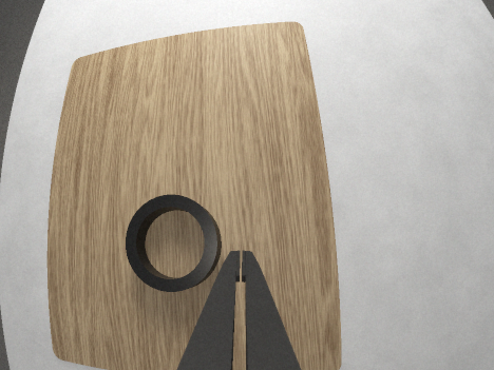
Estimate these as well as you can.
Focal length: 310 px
Where is pixel (x=18, y=176) relative to my fingertips, in my own frame? It needs 342 mm to the left, 9 mm up and 215 mm forward.
What translation, sideways and vertical only, points the jaws at pixel (x=59, y=260)? Shift it 237 mm to the left and 92 mm down.
Fingertips to the roll of tape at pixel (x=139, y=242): how far? Something like 188 mm.
How much should the claw move across and up or down to aim at pixel (x=94, y=275)? 180 mm to the left and 101 mm down, then it's aligned.
